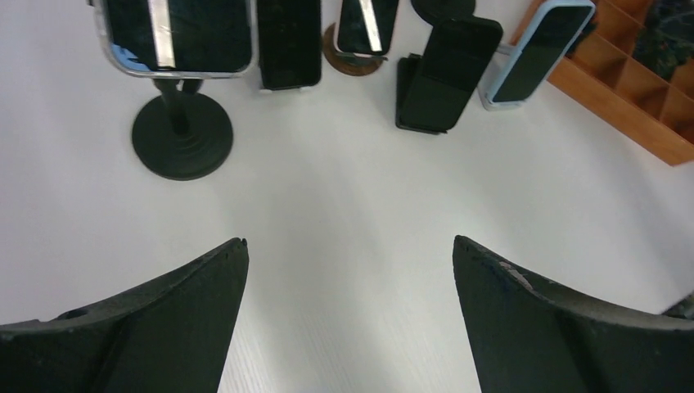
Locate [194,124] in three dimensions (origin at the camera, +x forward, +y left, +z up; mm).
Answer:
(413, 185, 85)

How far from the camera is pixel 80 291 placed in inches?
14.06

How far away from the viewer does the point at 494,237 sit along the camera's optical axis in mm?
477

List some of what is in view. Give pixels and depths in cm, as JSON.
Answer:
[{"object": "phone", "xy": [176, 33], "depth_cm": 19.8}]

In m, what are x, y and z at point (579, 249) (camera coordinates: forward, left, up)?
(0.501, -0.324, -0.074)

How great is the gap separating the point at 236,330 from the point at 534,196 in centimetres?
43.5

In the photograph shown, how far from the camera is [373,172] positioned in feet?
1.523

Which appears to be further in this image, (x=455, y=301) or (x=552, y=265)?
(x=552, y=265)

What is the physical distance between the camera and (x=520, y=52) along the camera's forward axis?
0.445m

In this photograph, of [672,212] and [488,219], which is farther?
[672,212]

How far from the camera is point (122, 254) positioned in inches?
14.75

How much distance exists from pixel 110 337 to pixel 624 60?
0.740m

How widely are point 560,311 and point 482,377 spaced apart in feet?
0.178

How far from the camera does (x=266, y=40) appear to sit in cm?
39.7

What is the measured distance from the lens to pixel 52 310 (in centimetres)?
34.8

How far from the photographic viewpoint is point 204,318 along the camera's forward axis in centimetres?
10.4

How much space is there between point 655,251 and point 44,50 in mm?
871

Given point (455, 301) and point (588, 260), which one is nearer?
point (455, 301)
